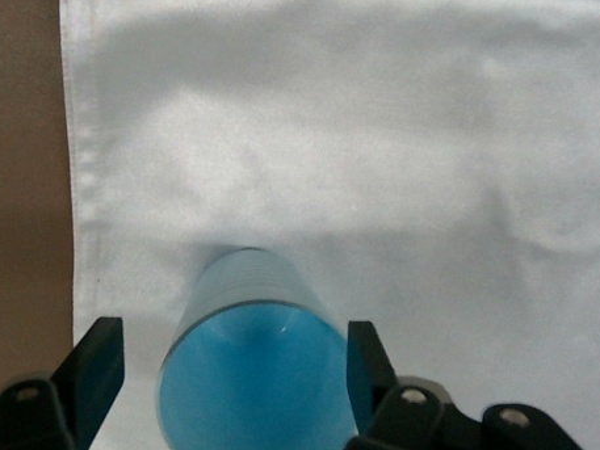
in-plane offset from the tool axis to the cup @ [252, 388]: 0.4 cm right, 5.1 cm down
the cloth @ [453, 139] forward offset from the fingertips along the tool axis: 9.6 cm
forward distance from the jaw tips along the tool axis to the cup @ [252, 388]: 7.0 cm
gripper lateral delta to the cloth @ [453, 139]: 10.4 cm right
